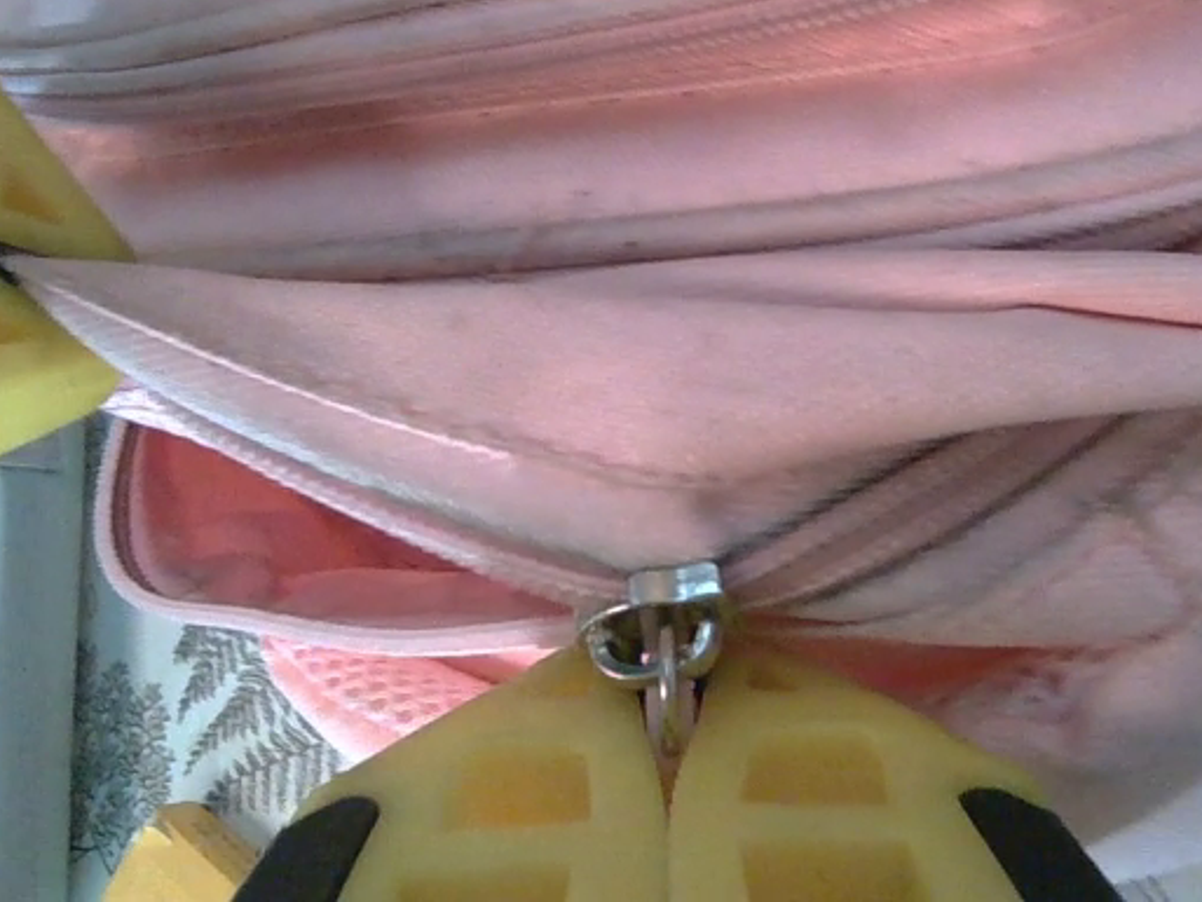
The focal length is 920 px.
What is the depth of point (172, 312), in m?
0.080
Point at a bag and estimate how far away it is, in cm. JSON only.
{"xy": [854, 197], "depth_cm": 8.7}
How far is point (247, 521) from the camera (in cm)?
12.8
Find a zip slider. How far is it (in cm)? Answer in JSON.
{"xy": [657, 643], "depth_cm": 7.6}
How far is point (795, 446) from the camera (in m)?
0.073
